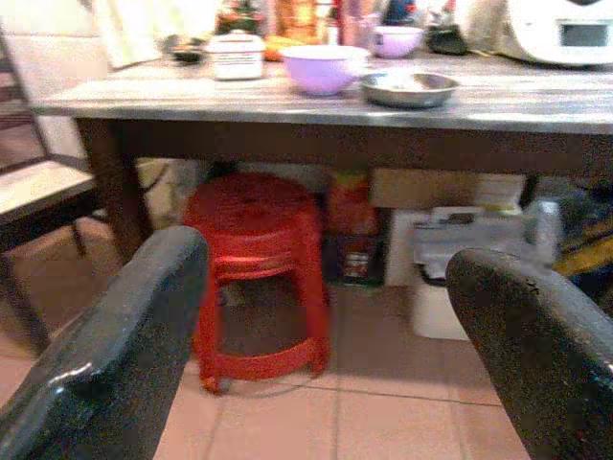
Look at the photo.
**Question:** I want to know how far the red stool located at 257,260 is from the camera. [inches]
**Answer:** I'd estimate 30.7 in.

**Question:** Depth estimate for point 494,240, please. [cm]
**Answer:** Estimated at 105.3 cm.

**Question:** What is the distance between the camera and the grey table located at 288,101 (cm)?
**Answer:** Looks like 60.8 cm.

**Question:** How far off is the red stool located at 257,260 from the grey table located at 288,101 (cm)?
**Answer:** Best guess: 32.1 cm.

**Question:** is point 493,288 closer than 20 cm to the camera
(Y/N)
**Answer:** Y

